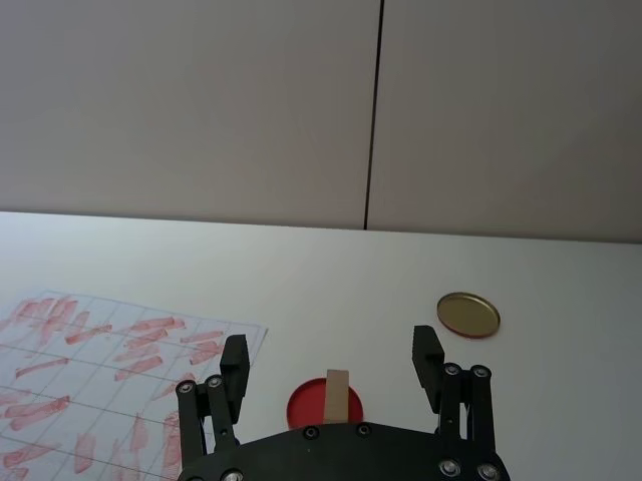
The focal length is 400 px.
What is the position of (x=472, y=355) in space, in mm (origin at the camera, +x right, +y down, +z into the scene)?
(153, 114, 391)

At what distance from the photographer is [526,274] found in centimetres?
49.0

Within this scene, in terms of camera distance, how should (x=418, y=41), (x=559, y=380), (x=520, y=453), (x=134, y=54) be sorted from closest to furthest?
(x=520, y=453)
(x=559, y=380)
(x=418, y=41)
(x=134, y=54)

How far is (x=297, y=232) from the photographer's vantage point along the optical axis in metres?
0.549

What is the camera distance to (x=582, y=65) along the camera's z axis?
1.363ft

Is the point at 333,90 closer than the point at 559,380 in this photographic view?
No

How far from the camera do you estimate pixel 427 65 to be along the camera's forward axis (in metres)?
0.430

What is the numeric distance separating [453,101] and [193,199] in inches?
14.30

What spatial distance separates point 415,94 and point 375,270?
0.212m

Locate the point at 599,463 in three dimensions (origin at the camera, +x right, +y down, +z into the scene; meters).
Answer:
(0.219, 0.175, 0.307)

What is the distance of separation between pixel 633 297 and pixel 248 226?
486 millimetres

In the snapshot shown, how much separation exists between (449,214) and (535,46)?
21.6 centimetres

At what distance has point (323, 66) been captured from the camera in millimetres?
440

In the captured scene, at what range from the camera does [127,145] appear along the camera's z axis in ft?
1.696

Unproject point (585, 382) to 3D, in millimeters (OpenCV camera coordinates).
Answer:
(249, 133, 366)

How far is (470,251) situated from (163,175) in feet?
1.404

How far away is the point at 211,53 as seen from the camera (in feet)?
1.450

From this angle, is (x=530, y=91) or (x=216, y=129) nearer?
(x=530, y=91)

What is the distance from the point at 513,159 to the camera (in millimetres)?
482

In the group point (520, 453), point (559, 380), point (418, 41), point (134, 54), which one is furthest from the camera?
point (134, 54)

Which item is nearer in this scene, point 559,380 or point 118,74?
point 559,380

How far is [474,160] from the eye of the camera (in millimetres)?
487

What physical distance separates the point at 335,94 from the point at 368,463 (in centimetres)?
41.9
